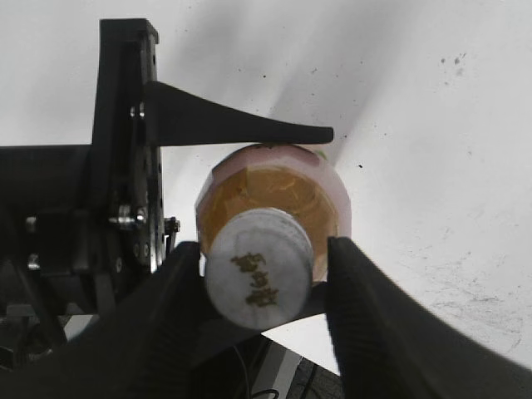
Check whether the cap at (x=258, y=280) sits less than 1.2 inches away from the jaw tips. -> Yes.
